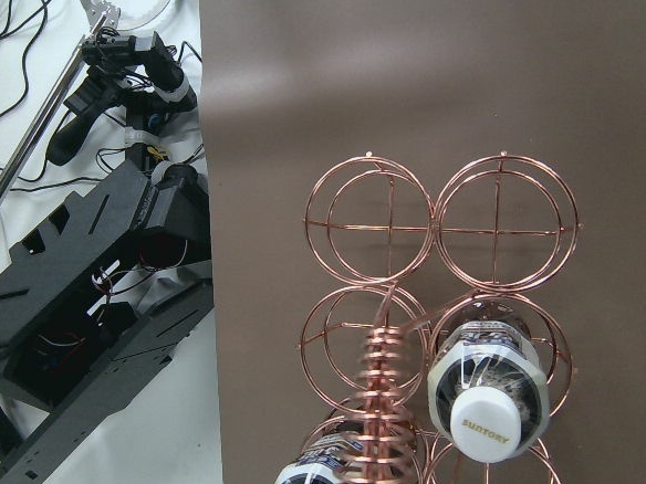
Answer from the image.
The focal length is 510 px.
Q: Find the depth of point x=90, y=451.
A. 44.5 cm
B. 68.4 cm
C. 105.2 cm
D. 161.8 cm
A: B
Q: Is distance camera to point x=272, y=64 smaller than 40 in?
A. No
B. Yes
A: B
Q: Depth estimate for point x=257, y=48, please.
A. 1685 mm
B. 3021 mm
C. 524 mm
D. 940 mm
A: C
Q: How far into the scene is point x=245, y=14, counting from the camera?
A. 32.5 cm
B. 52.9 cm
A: B
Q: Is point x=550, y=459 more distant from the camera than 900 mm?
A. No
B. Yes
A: A
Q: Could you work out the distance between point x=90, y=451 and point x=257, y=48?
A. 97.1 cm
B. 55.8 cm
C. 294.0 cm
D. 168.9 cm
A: B
